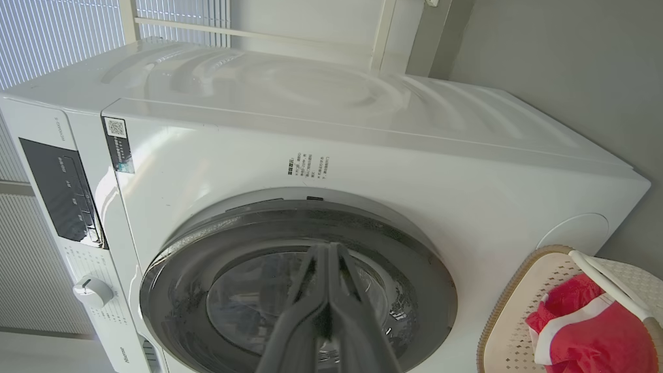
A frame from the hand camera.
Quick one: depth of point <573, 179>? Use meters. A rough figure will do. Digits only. 0.39
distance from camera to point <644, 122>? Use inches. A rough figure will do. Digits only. 17
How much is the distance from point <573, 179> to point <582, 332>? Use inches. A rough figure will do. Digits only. 7
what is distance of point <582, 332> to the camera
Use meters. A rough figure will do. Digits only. 0.37
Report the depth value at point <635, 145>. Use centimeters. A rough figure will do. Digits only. 45
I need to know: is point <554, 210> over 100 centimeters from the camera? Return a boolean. False
